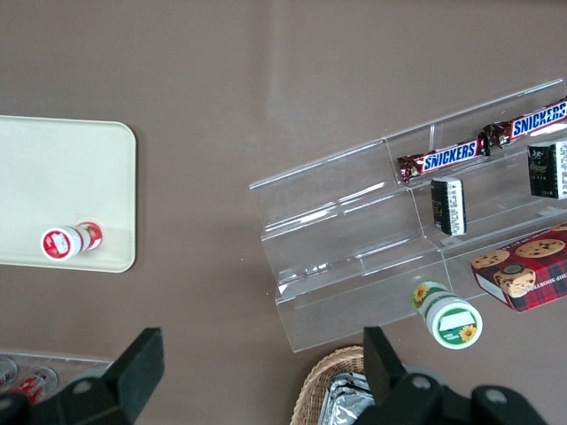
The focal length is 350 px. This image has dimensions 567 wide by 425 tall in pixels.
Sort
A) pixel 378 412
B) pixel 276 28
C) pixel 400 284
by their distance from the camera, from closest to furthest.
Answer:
1. pixel 378 412
2. pixel 400 284
3. pixel 276 28

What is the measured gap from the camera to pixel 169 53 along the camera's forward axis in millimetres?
566

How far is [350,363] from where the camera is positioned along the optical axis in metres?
0.616

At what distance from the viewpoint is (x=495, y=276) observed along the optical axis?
15.46 inches

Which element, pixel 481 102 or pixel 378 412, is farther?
pixel 481 102

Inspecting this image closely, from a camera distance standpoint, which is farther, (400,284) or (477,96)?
(477,96)

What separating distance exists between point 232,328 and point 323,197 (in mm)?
285

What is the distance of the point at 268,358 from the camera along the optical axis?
2.079ft

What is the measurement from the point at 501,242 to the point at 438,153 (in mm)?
166

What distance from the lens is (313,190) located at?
58.2 cm

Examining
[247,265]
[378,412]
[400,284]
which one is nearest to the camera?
[378,412]

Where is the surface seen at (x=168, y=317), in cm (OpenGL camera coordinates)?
(-21.5, -19.3, -63.0)

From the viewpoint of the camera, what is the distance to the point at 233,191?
0.592 m

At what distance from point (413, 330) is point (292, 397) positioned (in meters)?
0.248

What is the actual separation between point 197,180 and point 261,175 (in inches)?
4.34

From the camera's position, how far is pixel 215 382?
64.7cm

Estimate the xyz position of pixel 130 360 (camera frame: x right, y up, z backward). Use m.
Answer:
(-0.052, -0.050, -0.117)

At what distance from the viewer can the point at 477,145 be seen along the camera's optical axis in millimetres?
497

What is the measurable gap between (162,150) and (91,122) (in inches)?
4.93

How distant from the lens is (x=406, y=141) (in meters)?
0.568

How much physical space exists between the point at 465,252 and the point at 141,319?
1.797 ft

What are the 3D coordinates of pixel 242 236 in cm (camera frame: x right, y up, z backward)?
(-8.0, -4.6, -60.3)

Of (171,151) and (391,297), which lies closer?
(391,297)
